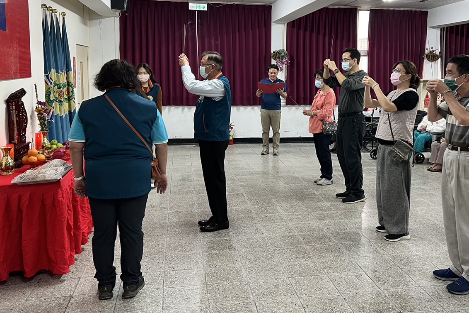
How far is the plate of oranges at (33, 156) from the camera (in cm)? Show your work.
Edges: (28, 150), (44, 162)
True size ≈ 15.4 cm
Size in pixels = √((44 - 28)² + (162 - 150)²) = 20 px
Focal length ≈ 420 px
Depth = focal length · true size / size in pixels = 420 · 15.4 / 20 = 323.4 cm
